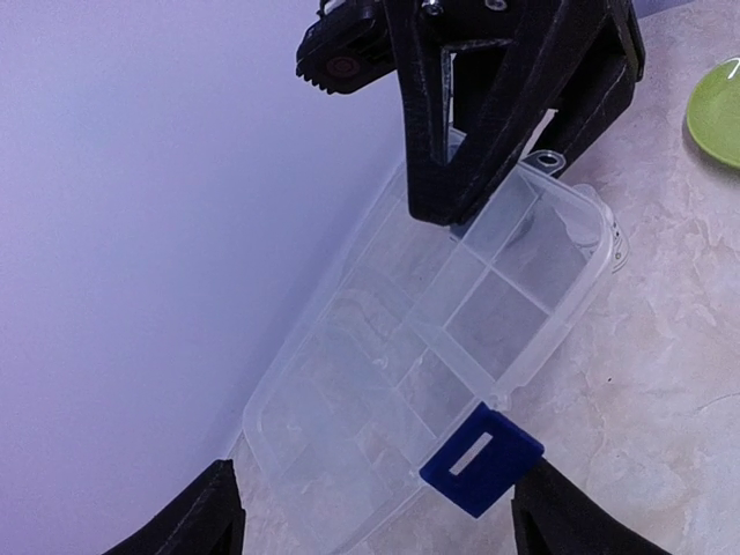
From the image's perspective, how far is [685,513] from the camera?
0.419 feet

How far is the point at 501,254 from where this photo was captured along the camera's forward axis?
0.096 m

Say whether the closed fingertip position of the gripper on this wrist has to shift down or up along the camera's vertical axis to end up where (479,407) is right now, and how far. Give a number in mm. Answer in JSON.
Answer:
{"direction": "up", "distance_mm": 22}

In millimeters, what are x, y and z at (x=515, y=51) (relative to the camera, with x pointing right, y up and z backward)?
(34, 54, -83)

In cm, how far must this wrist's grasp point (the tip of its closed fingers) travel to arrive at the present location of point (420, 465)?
1.2

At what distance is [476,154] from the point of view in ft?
0.310

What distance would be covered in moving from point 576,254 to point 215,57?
2.092 ft

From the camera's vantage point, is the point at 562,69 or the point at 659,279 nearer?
the point at 562,69

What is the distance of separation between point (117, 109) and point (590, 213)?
602 millimetres

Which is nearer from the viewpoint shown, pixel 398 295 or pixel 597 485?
pixel 398 295

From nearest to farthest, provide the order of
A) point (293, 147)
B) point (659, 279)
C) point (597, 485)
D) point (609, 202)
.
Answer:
point (597, 485) < point (659, 279) < point (609, 202) < point (293, 147)

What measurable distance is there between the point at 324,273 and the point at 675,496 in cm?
56.1

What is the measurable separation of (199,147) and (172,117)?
0.204 ft

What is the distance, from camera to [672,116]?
26.7 centimetres

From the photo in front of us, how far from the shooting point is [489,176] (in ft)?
0.313

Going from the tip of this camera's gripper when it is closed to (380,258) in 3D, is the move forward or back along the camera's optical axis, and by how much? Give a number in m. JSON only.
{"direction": "forward", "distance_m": 0.027}

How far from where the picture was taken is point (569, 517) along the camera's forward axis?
6.2cm

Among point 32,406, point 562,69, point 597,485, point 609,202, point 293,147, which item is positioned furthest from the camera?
point 293,147

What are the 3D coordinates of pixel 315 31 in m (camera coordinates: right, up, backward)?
(-0.026, 0.112, -0.162)

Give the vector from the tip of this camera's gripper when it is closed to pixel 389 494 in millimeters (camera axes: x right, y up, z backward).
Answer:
(3, -7, -5)

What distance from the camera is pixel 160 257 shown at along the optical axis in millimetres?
505

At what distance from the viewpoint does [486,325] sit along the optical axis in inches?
3.74

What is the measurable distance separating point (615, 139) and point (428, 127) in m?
0.303

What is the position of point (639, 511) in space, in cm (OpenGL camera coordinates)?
(13.1, -11.4, -14.6)

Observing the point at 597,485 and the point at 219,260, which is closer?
the point at 597,485

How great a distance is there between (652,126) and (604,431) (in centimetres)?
26.2

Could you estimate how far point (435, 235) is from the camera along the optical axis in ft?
0.360
